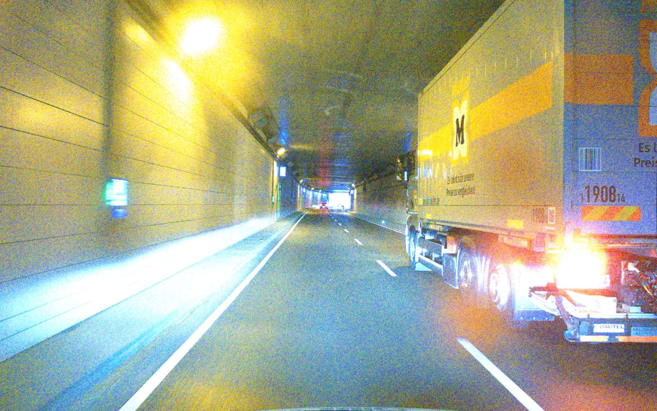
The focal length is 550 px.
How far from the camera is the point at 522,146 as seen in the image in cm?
641

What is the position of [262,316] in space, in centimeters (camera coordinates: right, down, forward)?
(-97, 149, 757)

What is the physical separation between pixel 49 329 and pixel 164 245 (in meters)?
3.94

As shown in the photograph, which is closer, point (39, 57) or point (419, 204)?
point (39, 57)

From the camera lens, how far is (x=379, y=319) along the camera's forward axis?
760cm

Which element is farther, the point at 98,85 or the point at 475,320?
the point at 475,320

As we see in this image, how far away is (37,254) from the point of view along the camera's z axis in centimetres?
499

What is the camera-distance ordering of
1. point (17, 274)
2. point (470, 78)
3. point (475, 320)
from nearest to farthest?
1. point (17, 274)
2. point (475, 320)
3. point (470, 78)

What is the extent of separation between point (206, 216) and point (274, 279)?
8.19 ft

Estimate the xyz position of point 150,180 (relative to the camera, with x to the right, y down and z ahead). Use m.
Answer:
(-2.74, -0.31, 8.27)

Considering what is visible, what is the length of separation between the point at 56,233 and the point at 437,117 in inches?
289

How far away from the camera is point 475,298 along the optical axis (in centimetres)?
832

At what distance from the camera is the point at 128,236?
737cm

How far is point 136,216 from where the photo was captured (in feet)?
24.8

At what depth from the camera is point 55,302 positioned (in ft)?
17.4

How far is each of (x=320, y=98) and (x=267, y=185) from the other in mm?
10693

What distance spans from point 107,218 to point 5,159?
2.22 meters

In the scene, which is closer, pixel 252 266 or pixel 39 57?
pixel 39 57

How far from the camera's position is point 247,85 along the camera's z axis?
15.7 m

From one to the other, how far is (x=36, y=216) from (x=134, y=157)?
2581 mm

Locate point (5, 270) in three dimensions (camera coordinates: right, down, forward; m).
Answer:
(-2.65, 0.52, 4.46)

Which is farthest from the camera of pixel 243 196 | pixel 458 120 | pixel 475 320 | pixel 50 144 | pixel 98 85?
pixel 243 196

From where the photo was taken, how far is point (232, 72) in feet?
42.8
